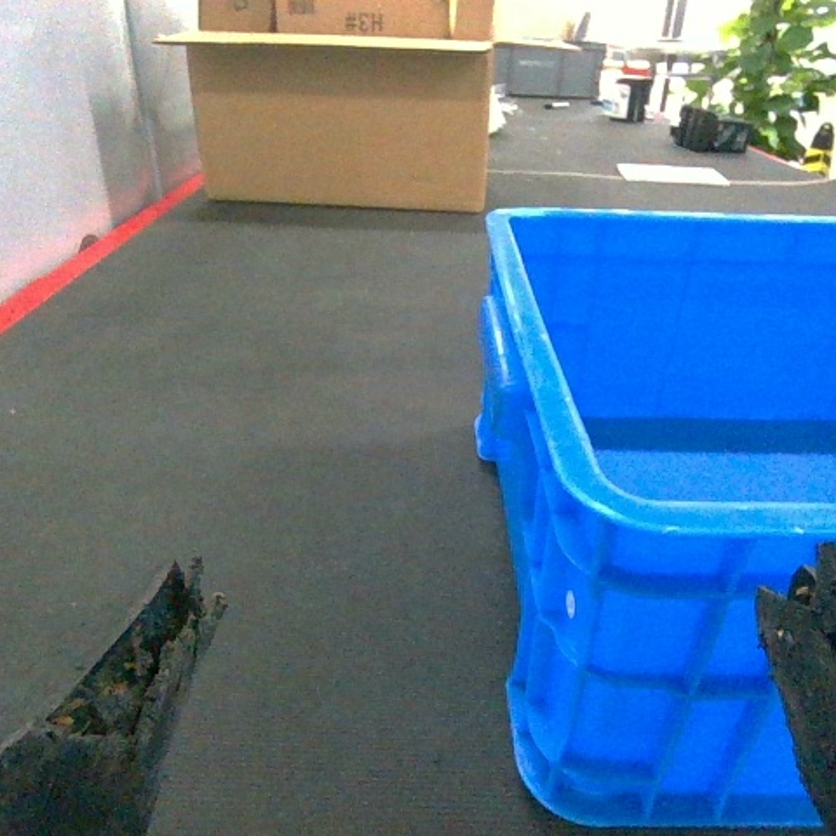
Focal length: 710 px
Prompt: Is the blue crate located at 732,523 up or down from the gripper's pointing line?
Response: Move the gripper down.

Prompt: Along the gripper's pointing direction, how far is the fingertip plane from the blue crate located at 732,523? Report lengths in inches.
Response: I'd say 3.3 in.

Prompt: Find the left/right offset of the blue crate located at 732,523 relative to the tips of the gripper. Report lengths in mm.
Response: Should be 77 mm to the right.

